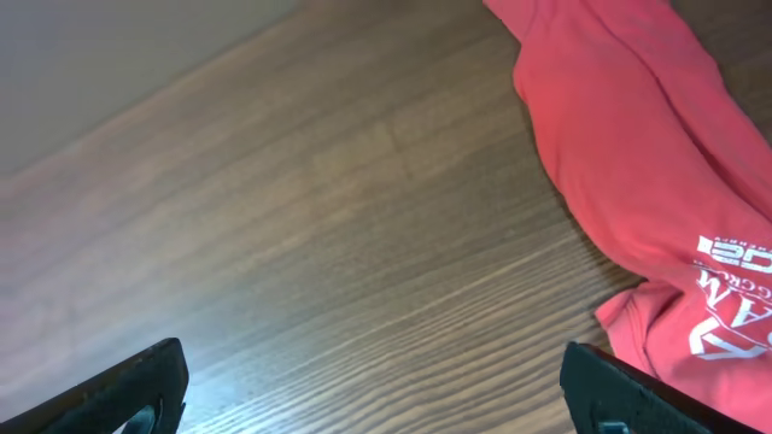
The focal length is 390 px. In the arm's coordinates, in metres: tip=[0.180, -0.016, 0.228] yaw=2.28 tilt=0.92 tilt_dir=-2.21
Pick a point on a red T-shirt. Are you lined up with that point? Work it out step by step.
Red T-shirt: pixel (655, 152)
Spot straight below the gripper: (467, 394)
Gap right in the picture: about 0.173 m
Gap up in the picture: about 0.182 m
Picture right, in the arm's axes = (cos(yaw), sin(yaw)) = (cos(2.28), sin(2.28)) = (-0.651, 0.759)
Picture up, in the arm's axes = (-sin(yaw), cos(yaw)) = (-0.759, -0.651)
Move = gap right * picture right + gap up * picture up = 0.173 * (-0.651, 0.759) + 0.182 * (-0.759, -0.651) = (-0.251, 0.013) m
New position = tip + move = (0.180, -0.016) + (-0.251, 0.013) = (-0.071, -0.003) m
Distance to move = sqrt((-0.251)^2 + 0.013^2) = 0.251 m
Lined up (within 0.02 m)? 0.251 >= 0.02, so no
